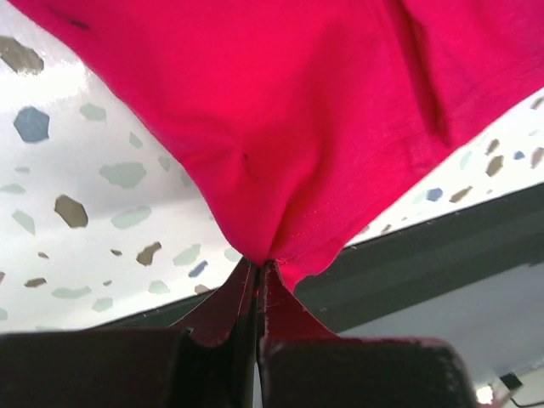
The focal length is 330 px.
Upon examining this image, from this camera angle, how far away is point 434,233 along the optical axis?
26.7 centimetres

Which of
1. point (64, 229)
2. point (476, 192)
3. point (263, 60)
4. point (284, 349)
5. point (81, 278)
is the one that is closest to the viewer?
point (284, 349)

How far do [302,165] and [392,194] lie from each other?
60 mm

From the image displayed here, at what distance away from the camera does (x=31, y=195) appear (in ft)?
0.490

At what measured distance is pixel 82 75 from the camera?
0.417ft

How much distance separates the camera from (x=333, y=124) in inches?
6.31

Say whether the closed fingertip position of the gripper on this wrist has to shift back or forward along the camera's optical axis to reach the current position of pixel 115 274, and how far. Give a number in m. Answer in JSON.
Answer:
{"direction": "forward", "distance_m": 0.045}

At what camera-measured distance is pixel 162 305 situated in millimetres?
223

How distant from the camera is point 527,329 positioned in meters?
0.498

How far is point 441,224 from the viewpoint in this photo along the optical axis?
0.263m

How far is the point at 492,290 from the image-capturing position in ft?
1.215

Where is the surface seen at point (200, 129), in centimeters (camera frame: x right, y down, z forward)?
(-3.4, -3.4, 14.5)

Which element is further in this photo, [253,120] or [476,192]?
[476,192]

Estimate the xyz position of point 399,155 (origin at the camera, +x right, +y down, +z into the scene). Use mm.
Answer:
(66, -28, 179)

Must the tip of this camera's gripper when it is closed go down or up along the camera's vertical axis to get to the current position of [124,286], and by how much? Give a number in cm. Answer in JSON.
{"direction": "down", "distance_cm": 2.5}

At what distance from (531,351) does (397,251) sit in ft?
1.728

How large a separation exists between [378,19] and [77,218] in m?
0.170

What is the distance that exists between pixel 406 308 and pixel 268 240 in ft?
0.786

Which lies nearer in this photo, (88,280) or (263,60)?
(263,60)

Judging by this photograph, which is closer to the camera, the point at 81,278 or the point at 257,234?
the point at 257,234

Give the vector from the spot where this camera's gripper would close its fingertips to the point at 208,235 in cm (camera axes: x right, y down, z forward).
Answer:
(-3.3, -0.8, 4.9)

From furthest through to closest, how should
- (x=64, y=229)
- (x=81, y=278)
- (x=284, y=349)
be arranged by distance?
(x=81, y=278)
(x=64, y=229)
(x=284, y=349)

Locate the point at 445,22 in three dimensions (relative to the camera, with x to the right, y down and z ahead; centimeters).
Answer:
(7.8, -8.5, 15.2)

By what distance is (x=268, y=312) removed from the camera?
0.276 feet

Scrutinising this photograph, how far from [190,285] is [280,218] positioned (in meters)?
0.099

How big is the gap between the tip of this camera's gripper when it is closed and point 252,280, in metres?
0.038

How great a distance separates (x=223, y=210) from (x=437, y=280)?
0.811ft
